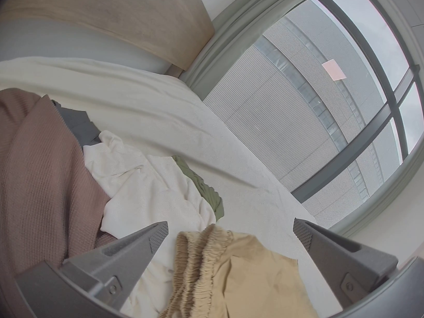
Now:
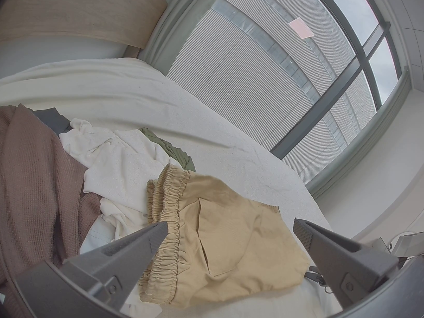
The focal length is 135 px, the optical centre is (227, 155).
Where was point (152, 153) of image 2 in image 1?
[184, 190]
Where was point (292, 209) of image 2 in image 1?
[309, 262]
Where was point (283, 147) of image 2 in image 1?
[305, 191]
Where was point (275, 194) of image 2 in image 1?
[294, 244]
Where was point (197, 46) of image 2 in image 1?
[237, 78]
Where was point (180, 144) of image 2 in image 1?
[210, 179]
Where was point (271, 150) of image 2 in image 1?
[292, 192]
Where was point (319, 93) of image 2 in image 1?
[346, 139]
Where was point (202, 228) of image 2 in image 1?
[229, 289]
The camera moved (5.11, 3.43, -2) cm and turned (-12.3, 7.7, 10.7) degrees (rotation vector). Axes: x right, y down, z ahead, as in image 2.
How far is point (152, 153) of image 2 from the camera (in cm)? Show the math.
Same point in image 1: (184, 190)
Lens distortion: too large to triangulate
Depth by eye ≈ 25.3 cm
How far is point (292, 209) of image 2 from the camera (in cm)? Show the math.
Same point in image 1: (309, 262)
Lens distortion: too large to triangulate
Depth by eye ≈ 60.2 cm
